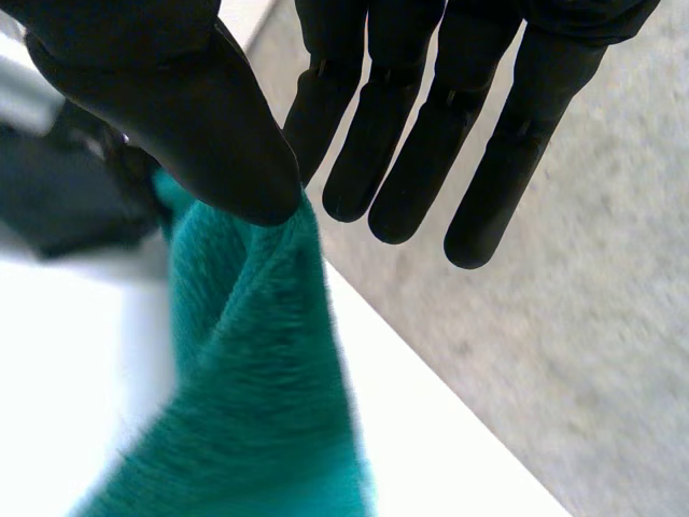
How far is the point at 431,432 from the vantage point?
1.987 ft

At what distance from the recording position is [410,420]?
0.593 m

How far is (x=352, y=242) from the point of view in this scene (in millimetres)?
851

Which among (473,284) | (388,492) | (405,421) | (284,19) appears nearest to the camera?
(388,492)

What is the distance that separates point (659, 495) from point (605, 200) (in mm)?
441

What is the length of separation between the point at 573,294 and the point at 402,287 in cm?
28.6

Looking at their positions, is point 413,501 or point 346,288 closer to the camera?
point 413,501

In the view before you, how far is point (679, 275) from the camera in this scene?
0.598 m

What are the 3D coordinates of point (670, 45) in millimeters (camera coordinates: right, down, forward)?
(468, -297, 598)

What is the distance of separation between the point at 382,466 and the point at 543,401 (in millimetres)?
350

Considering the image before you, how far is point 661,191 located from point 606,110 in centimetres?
14.4

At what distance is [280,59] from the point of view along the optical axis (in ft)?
3.044

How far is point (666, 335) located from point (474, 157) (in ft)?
1.291

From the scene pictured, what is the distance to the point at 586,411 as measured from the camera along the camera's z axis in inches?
25.93

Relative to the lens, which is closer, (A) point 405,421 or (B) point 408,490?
(B) point 408,490

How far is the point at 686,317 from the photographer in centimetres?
59.6

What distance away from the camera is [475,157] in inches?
28.81

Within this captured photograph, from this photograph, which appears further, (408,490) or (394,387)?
(394,387)

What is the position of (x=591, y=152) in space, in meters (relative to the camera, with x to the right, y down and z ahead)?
(0.386, -0.158, 0.647)

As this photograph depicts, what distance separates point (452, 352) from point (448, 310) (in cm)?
7.5

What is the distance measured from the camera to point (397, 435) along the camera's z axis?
546mm

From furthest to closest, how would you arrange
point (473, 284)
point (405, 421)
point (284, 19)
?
point (284, 19) > point (473, 284) > point (405, 421)

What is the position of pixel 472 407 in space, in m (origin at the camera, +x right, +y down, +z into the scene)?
(0.231, 0.269, 0.744)
